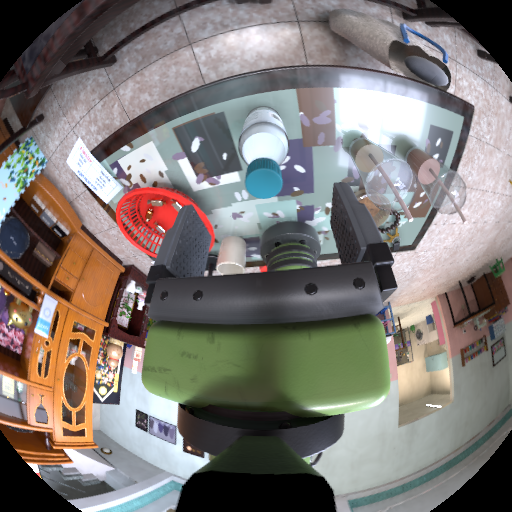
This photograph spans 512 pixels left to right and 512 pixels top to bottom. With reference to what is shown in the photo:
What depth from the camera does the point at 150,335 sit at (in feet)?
0.208

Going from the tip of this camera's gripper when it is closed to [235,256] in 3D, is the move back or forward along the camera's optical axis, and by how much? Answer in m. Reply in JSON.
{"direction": "forward", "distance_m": 0.373}

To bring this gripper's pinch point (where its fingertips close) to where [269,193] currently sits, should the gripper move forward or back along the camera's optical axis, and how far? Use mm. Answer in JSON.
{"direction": "forward", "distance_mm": 28}

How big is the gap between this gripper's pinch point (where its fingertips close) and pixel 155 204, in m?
0.401

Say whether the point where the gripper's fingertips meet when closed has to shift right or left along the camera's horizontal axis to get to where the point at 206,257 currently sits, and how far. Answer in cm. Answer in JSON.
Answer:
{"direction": "left", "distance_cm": 4.3}

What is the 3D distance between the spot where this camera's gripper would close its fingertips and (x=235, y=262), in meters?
0.371

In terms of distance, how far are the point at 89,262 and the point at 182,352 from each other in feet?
5.981

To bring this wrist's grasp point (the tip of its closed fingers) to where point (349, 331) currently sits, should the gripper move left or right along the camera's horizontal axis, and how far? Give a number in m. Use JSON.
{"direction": "right", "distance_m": 0.023}

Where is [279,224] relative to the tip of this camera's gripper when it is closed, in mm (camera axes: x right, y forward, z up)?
(56, 359, 53)

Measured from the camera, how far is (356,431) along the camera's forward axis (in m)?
1.608

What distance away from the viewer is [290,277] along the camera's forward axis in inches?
2.61

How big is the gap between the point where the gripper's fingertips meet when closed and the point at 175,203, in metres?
0.366

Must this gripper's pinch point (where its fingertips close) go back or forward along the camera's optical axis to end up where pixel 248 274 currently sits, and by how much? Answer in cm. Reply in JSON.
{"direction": "back", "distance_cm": 5.6}

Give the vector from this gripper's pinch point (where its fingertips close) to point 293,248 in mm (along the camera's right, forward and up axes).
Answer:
(87, 326, -12)

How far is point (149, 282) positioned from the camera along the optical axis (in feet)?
0.289

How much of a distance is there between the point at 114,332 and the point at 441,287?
4.680m

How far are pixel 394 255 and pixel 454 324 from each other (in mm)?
2843

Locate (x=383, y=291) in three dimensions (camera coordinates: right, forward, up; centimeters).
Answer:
(5.1, 6.2, -1.4)

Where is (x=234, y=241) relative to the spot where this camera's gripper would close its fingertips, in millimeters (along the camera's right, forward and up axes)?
(-67, 401, 10)

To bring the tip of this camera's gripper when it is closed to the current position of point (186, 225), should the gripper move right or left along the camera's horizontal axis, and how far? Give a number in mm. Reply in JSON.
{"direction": "left", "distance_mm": 51}
